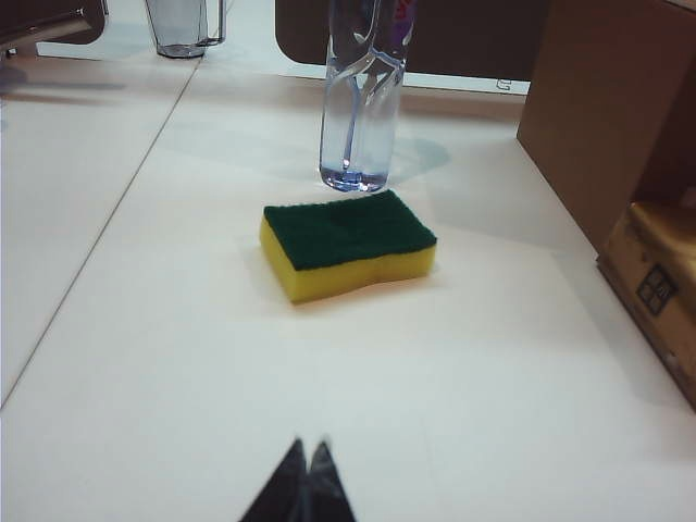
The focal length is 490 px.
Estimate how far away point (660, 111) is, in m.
0.321
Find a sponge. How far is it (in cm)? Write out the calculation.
Position in the image: (337, 247)
Edge pixels: (267, 256), (432, 234)
Span in the image = √((432 - 267)² + (256 - 234)²) = 166 px
Real span ≈ 11.3 cm
Depth = focal length × real span / span in the image = 490 × 11.3 / 166 = 33.4 cm
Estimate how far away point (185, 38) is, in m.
0.652
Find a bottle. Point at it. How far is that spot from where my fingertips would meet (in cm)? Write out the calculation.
Where the fingertips would meet: at (309, 460), depth ≈ 9.5 cm
Bottle: at (371, 32), depth ≈ 35.4 cm
Forward = object depth - fingertip depth = 35.4 - 9.5 = 25.9 cm
Right of the fingertips ≈ 1.9 cm
Down from the fingertips ≈ -20.3 cm
Total distance = √(forward² + right² + down²) = √(25.9² + 1.9² + (-20.3)²) = 33.0 cm
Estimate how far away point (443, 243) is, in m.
0.383
